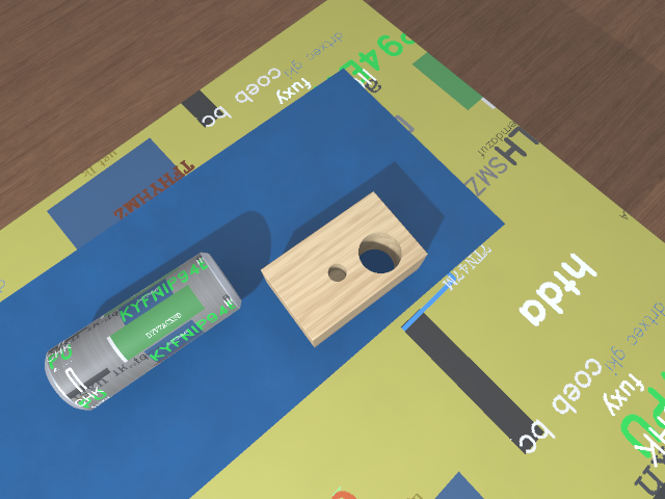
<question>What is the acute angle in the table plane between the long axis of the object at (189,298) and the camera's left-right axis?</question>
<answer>~36°</answer>
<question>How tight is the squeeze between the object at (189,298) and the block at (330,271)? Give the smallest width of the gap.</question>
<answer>~1.0 in</answer>
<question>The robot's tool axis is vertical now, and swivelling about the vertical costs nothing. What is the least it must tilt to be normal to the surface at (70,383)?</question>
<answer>~23°</answer>
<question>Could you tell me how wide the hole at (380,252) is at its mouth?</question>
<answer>~1.3 in</answer>
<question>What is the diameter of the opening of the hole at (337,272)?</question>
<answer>~0.6 in</answer>
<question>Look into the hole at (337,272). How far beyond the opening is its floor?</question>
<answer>~0.7 in</answer>
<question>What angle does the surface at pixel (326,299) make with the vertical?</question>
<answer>~90°</answer>
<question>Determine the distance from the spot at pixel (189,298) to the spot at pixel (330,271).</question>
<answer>~4.3 in</answer>
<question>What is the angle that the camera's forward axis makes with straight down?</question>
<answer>~19°</answer>
